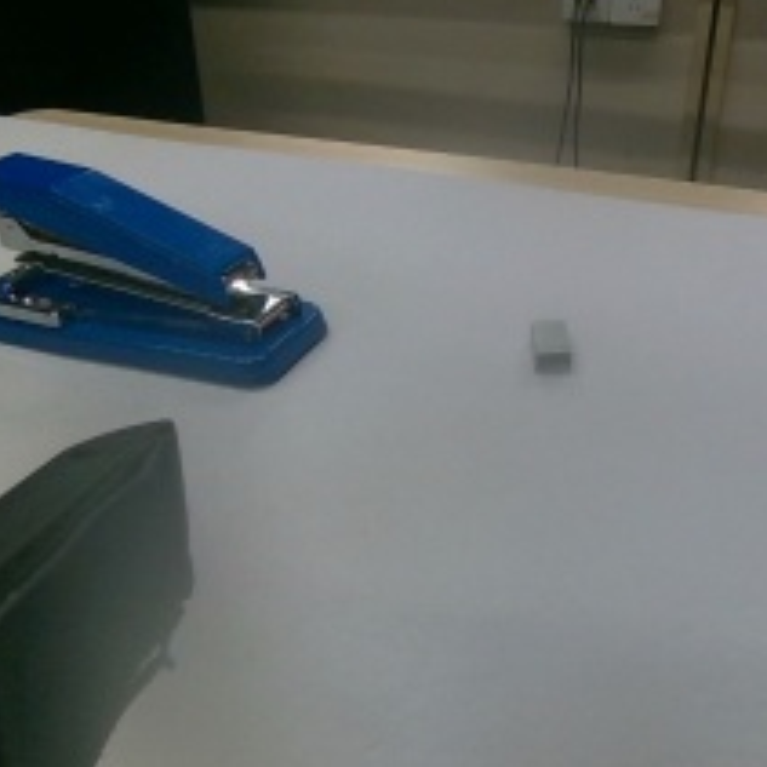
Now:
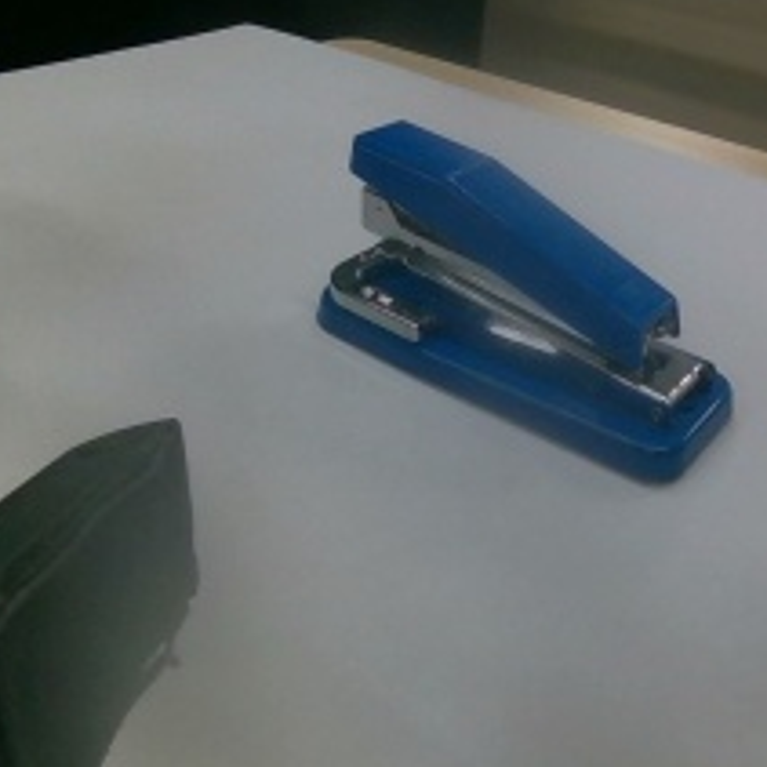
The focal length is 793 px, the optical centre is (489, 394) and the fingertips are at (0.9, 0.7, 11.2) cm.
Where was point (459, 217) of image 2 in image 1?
[68, 218]
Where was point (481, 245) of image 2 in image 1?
[91, 237]
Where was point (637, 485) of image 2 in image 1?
[241, 391]
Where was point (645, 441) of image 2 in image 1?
[242, 357]
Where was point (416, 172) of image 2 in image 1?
[27, 189]
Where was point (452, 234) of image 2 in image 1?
[70, 234]
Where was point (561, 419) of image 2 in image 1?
[175, 355]
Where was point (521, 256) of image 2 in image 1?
[122, 238]
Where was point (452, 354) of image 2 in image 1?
[90, 330]
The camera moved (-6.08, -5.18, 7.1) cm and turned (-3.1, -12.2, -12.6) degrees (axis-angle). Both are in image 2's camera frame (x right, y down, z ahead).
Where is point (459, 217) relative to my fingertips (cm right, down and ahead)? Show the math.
In image 1: (68, 218)
Lens distortion: small
With the camera's turn undone = (68, 218) rotated by (3.1, 12.2, 12.6) degrees = (308, 123)
Parallax in x = 308 − 459 = -151 px
Pixels from centre = 308 − 489 = -181 px
Depth = (focal length × move right − pixels from centre × move ahead) ÷ parallax = (793 × (-6.08) − (-181) × 7.1) ÷ (-151) = (-4821.44 − (-1285.1)) ÷ (-151) = -3536.34 ÷ (-151) = 23.4 cm
Right of the camera = (x − centre x) × depth ÷ focal length = (459 − 489) × 23.4 ÷ 793 = -0.9 cm
Down from the camera = (y − centre y) × depth ÷ focal length = (217 − 394) × 23.4 ÷ 793 = -5.2 cm
Offset = (right, down, depth) − fingertips = (-0.9, -5.2, 23.4) − (0.9, 0.7, 11.2) = (-1.8, -5.9, 12.2) cm
Between the fingers? no
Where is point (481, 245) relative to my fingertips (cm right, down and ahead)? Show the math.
In image 1: (91, 237)
Lens distortion: small
With the camera's turn undone = (91, 237) rotated by (3.1, 12.2, 12.6) degrees = (324, 145)
Parallax in x = 324 − 481 = -157 px
Pixels from centre = 324 − 489 = -165 px
Depth = (focal length × move right − pixels from centre × move ahead) ÷ parallax = (793 × (-6.08) − (-165) × 7.1) ÷ (-157) = (-4821.44 − (-1171.5)) ÷ (-157) = -3649.94 ÷ (-157) = 23.2 cm
Right of the camera = (x − centre x) × depth ÷ focal length = (481 − 489) × 23.2 ÷ 793 = -0.2 cm
Down from the camera = (y − centre y) × depth ÷ focal length = (245 − 394) × 23.2 ÷ 793 = -4.4 cm
Offset = (right, down, depth) − fingertips = (-0.2, -4.4, 23.2) − (0.9, 0.7, 11.2) = (-1.1, -5.1, 12.0) cm
Between the fingers? no
